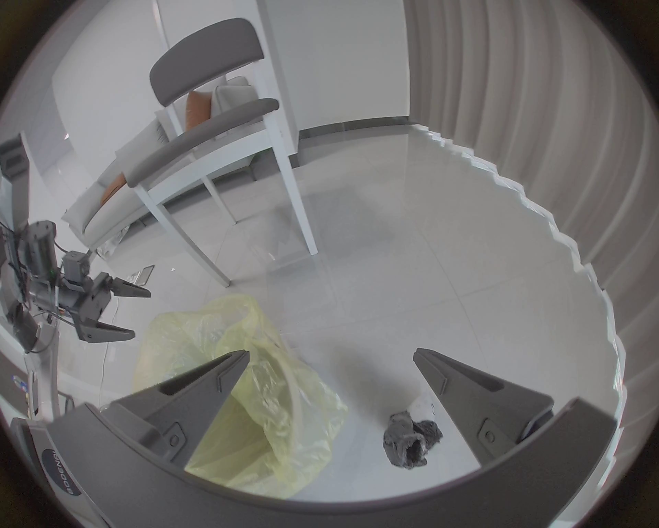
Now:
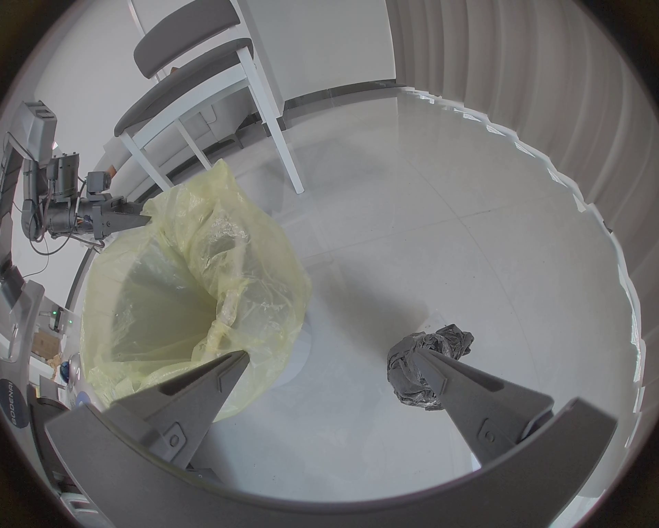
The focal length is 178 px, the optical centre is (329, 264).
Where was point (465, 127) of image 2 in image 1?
[472, 179]
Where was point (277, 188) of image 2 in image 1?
[290, 242]
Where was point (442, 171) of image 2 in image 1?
[448, 241]
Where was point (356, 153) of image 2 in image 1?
[368, 211]
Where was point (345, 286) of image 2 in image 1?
[353, 362]
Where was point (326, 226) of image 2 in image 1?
[338, 297]
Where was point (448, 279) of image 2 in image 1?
hidden
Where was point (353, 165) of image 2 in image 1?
[365, 227]
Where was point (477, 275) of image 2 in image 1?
[466, 356]
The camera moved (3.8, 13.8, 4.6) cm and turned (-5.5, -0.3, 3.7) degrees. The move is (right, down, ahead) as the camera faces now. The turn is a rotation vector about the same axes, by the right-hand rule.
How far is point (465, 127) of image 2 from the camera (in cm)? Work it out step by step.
Same point in image 1: (472, 179)
Lens distortion: too large to triangulate
Depth: about 62.0 cm
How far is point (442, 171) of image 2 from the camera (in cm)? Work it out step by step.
Same point in image 1: (448, 241)
Lens distortion: too large to triangulate
Depth: about 46.4 cm
